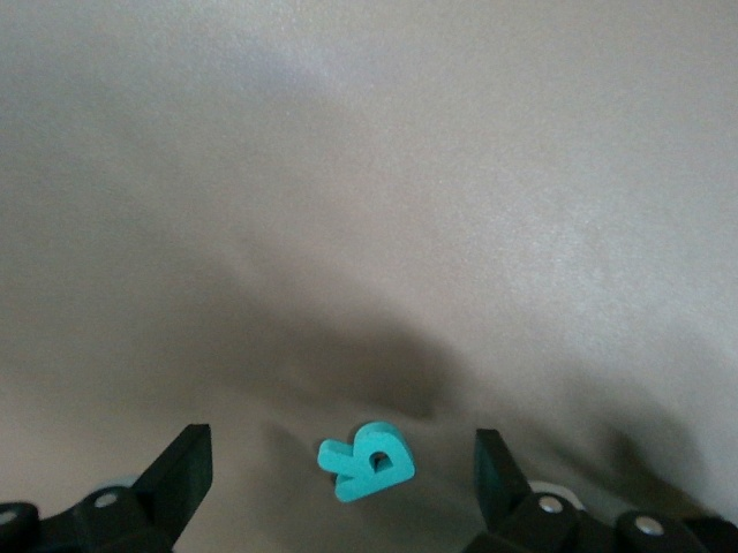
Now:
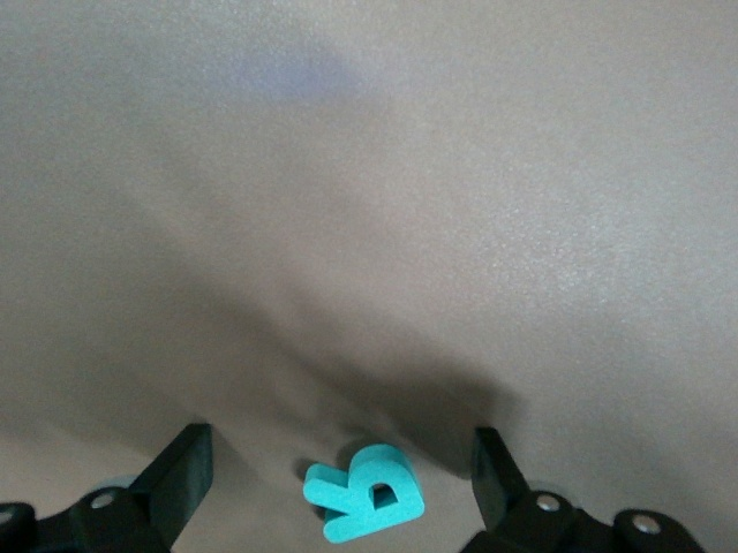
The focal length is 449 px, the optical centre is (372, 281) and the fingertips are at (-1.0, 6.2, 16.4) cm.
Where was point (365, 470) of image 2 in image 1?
[366, 442]
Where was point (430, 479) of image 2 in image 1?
[420, 447]
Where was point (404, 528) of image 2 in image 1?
[400, 489]
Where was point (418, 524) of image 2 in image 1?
[411, 485]
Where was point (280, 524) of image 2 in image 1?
[298, 485]
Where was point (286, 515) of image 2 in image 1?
[304, 480]
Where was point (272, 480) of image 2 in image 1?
[287, 446]
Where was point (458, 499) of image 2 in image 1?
[444, 464]
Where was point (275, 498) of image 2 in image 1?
[294, 466]
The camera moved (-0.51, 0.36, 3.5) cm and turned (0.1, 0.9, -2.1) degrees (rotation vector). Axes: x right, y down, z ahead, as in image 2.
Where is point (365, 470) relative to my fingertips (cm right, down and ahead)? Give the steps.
In image 1: (366, 442)
Lens distortion: small
Corrected for the turn = (366, 442) rotated by (-0.1, -0.9, 2.1) degrees = (353, 442)
Disparity in y = 442 − 470 = -28 px
Pixels from centre = 442 − 281 = 161 px
Depth = (focal length × move down − pixels from centre × move ahead) / disparity = (449 × 0.36 − 161 × 3.5) / (-28) = (161.64 − 563.5) / (-28) = -401.86 / (-28) = 14.4 cm
Right of the camera = (x − centre x) × depth / focal length = (365 − 372) × 14.4 / 449 = -0.2 cm
Down from the camera = (y − centre y) × depth / focal length = (470 − 281) × 14.4 / 449 = 6.1 cm
From the fingertips = (right, down, depth) − fingertips = (-0.2, 6.1, 14.4) − (-1.0, 6.2, 16.4) = (0.8, -0.1, -2.0) cm
Between the fingers? yes
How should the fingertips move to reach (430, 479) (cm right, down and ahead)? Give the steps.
In image 1: (420, 447)
Lens distortion: small
Corrected for the turn = (420, 447) rotated by (-0.1, -0.9, 2.1) degrees = (407, 449)
Disparity in y = 449 − 479 = -30 px
Pixels from centre = 449 − 281 = 168 px
Depth = (focal length × move down − pixels from centre × move ahead) / disparity = (449 × 0.36 − 168 × 3.5) / (-30) = (161.64 − 588) / (-30) = -426.36 / (-30) = 14.2 cm
Right of the camera = (x − centre x) × depth / focal length = (430 − 372) × 14.2 / 449 = 1.8 cm
Down from the camera = (y − centre y) × depth / focal length = (479 − 281) × 14.2 / 449 = 6.3 cm
From the fingertips = (right, down, depth) − fingertips = (1.8, 6.3, 14.2) − (-1.0, 6.2, 16.4) = (2.8, 0.1, -2.2) cm
Between the fingers? maybe
